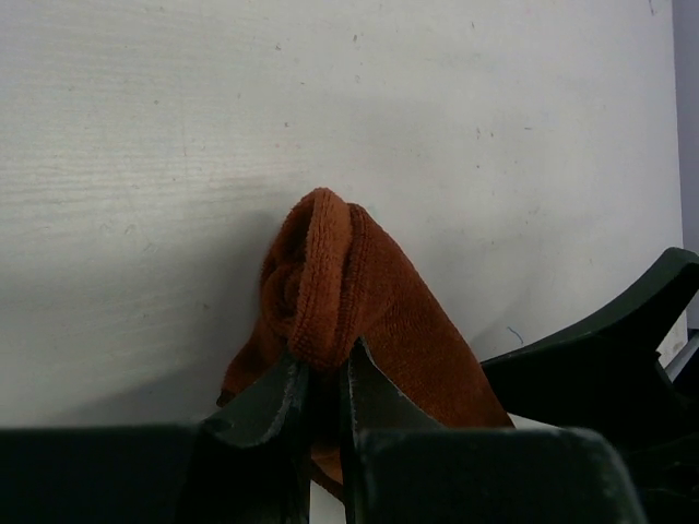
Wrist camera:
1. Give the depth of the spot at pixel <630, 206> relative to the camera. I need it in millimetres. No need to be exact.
434 mm
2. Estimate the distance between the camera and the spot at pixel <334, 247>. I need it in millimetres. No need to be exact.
126 mm
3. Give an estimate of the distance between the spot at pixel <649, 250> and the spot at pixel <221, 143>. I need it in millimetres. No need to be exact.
490 mm
